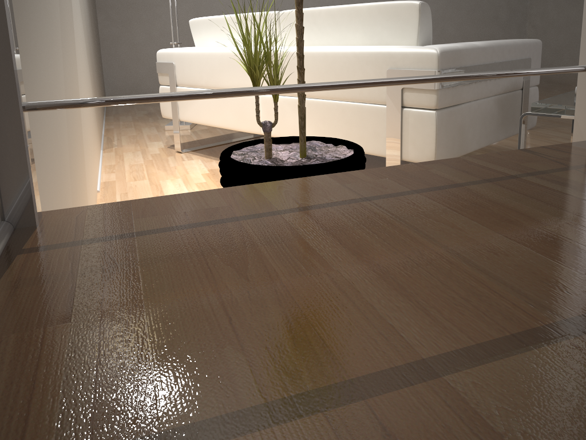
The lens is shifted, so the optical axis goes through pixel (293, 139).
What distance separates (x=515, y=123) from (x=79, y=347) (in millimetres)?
2097

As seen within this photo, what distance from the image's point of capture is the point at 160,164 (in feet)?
8.48

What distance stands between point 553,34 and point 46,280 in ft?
25.9

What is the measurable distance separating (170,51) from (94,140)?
687mm

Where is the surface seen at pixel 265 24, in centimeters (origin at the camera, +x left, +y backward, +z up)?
(6, -120, 28)

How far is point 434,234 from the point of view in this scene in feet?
1.45

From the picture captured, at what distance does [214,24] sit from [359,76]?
109 cm

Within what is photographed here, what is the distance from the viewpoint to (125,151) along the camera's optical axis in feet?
9.53

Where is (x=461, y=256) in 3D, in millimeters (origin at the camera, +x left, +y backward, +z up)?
(-134, -398, -93)

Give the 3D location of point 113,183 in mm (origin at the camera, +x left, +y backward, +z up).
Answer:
(808, -2258, -198)

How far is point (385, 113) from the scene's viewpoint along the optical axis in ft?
5.83

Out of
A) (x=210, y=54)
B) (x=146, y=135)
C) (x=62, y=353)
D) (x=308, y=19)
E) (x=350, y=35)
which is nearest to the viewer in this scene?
(x=62, y=353)

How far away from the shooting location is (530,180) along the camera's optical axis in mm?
592

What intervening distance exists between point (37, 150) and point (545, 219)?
67 cm

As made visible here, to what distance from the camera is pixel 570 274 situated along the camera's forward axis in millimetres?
364

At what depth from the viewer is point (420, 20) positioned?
1779 millimetres

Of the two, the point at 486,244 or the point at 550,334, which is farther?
the point at 486,244

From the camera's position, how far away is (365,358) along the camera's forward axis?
0.28 m

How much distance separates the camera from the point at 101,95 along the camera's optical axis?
4.13 m

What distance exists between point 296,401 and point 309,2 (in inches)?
249

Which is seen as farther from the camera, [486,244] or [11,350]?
[486,244]

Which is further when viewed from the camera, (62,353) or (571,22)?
(571,22)

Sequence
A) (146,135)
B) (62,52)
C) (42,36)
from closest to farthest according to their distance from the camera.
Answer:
1. (42,36)
2. (62,52)
3. (146,135)
